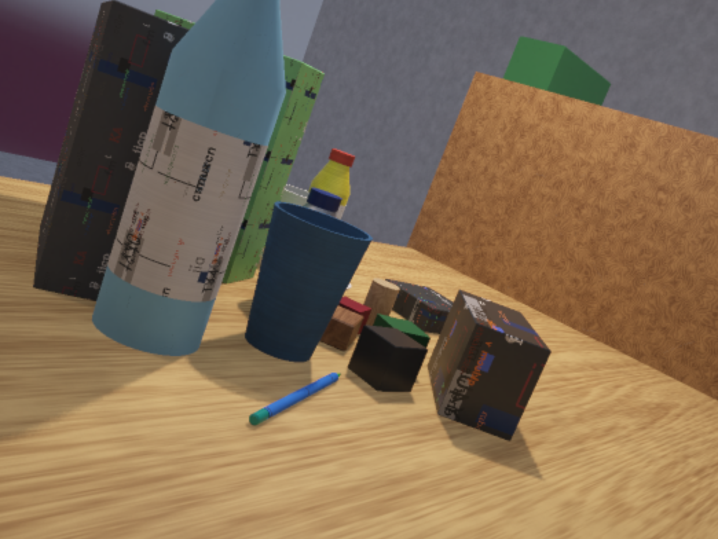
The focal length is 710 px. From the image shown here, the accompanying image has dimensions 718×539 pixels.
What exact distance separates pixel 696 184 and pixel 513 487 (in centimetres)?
76.6

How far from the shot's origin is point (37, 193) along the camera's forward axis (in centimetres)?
73.9

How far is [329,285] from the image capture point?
52.2cm

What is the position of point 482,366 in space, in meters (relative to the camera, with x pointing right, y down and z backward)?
(0.093, 0.073, -0.537)

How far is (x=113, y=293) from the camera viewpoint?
17.90 inches

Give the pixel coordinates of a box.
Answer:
(486, 365)

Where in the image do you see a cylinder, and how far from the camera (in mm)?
(380, 299), 691 mm

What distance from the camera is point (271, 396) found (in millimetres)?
463

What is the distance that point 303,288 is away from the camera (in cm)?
51.7

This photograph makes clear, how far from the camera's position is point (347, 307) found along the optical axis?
656 mm

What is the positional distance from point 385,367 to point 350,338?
2.85 inches

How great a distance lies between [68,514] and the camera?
0.28 metres

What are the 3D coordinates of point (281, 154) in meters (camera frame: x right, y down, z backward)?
(-0.074, -0.109, -0.670)

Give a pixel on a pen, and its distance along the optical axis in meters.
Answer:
(292, 399), 0.455 meters

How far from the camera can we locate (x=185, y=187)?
434 millimetres

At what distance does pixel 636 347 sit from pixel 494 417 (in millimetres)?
642

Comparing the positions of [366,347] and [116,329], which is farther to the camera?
[366,347]

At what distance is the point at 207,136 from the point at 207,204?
0.04 m

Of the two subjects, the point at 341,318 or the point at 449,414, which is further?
the point at 341,318

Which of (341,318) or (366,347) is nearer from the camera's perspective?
(366,347)
